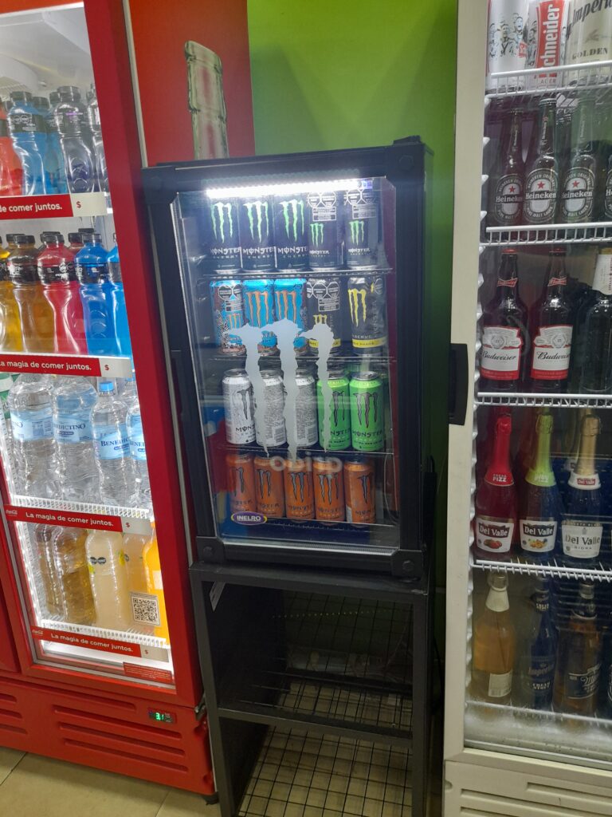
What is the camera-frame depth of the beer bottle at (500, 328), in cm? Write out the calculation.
Edges: (508, 249), (501, 390)
Physical size parallel to the image plane ≈ 27.8 cm
Size in the image = √((508 − 501)² + (390 − 249)²) = 141 px
Focal length ≈ 590 px
Depth = focal length × physical size / size in the image = 590 × 27.8 / 141 = 116.3 cm
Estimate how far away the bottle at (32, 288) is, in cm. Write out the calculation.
Edges: (20, 234), (44, 353)
Physical size parallel to the image plane ≈ 27.8 cm
Size in the image = √((44 − 20)² + (353 − 234)²) = 121 px
Depth = focal length × physical size / size in the image = 590 × 27.8 / 121 = 135.6 cm
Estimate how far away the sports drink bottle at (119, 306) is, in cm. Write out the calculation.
Edges: (110, 249), (125, 357)
Physical size parallel to the image plane ≈ 23.8 cm
Size in the image = √((125 − 110)² + (357 − 249)²) = 109 px
Depth = focal length × physical size / size in the image = 590 × 23.8 / 109 = 128.8 cm
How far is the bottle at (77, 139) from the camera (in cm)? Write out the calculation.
Edges: (65, 86), (84, 193)
Physical size parallel to the image plane ≈ 23.1 cm
Size in the image = √((84 − 65)² + (193 − 86)²) = 109 px
Depth = focal length × physical size / size in the image = 590 × 23.1 / 109 = 125.0 cm
